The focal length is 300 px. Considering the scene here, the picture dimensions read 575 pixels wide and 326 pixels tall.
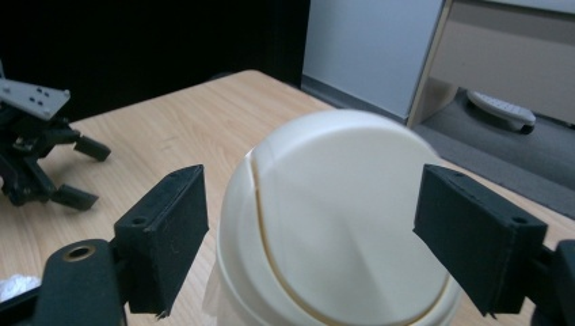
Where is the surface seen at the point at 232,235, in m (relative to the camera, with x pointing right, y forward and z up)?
(-0.024, 0.131, -0.033)

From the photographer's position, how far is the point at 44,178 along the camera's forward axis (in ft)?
1.02

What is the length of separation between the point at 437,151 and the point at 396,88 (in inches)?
14.64

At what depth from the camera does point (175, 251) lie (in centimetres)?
7.4

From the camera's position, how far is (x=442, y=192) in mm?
85

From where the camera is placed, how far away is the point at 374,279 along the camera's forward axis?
123 mm

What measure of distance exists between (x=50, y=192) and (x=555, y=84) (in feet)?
4.92

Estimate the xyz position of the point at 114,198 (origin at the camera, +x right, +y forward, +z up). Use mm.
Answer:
(-213, 363, -45)

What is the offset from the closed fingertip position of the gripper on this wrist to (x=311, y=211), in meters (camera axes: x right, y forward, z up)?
(0.002, 0.014, -0.014)

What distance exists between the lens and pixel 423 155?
0.14 meters

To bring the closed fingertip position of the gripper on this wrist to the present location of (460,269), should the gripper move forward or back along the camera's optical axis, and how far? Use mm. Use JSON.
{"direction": "back", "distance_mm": 34}

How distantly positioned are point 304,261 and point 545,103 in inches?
56.49

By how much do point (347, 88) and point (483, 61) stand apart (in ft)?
2.20

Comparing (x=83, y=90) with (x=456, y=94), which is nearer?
(x=83, y=90)

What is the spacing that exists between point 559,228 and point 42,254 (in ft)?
1.89

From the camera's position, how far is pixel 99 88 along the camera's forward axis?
3.441ft

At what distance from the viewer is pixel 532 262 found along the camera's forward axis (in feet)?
0.21

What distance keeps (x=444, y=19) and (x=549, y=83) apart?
462 millimetres

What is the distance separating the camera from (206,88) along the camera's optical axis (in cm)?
60.4

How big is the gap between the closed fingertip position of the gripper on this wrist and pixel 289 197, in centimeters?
1.8

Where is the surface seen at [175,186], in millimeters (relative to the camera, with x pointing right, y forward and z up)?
(-31, 82, -7)

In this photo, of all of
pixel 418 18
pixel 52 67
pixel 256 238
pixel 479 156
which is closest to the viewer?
pixel 256 238

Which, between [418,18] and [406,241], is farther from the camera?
[418,18]

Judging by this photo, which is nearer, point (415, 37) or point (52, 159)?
point (52, 159)

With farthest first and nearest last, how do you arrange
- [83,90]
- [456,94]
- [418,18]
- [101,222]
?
[456,94]
[418,18]
[83,90]
[101,222]

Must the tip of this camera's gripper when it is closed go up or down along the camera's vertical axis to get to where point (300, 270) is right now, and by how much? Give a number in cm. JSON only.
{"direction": "down", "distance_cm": 3.8}

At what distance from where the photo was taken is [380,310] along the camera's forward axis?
0.392 ft
